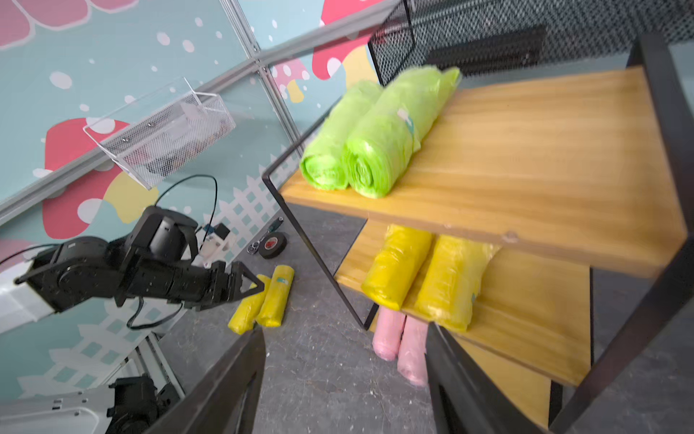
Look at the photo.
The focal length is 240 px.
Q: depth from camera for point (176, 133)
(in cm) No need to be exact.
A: 53 cm
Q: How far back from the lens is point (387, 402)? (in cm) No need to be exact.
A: 39 cm
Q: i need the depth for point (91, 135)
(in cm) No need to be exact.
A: 54 cm
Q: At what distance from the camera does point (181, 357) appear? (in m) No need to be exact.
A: 0.60 m
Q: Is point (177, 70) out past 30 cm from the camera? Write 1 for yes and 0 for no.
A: 1
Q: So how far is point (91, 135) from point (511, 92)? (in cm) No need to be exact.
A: 79 cm
